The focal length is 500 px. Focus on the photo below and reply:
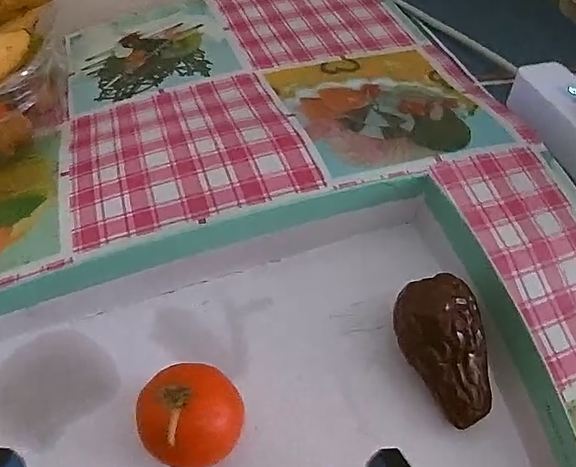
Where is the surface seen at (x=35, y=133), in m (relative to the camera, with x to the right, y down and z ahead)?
(-0.151, -0.067, 0.275)

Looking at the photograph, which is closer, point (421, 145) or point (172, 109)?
point (421, 145)

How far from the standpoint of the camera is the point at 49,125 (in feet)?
0.934

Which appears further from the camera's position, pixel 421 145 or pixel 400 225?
pixel 421 145

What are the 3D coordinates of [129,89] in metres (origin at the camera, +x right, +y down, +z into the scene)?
(-0.101, -0.099, 0.313)

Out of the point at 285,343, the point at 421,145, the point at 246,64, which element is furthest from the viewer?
the point at 246,64

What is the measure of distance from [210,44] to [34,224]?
18.9 cm

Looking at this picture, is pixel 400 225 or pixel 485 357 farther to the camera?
pixel 400 225

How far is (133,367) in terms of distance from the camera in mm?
185

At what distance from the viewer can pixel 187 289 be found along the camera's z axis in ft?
0.678

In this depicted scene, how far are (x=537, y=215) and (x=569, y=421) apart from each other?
0.117 meters

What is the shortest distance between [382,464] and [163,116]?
0.810ft

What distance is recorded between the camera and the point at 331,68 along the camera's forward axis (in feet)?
1.049

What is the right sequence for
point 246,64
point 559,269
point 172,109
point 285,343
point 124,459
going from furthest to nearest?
point 246,64, point 172,109, point 559,269, point 285,343, point 124,459

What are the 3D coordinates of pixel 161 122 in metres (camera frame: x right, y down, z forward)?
(-0.072, -0.067, 0.284)

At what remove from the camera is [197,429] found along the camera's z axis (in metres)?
0.143

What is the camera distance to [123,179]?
0.810ft

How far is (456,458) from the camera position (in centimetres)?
16.4

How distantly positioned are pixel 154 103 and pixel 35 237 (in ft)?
0.395

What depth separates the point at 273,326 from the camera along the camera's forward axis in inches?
7.73

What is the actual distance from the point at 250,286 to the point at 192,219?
0.046 meters

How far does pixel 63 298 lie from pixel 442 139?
0.206 metres

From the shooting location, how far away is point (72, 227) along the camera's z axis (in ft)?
0.748
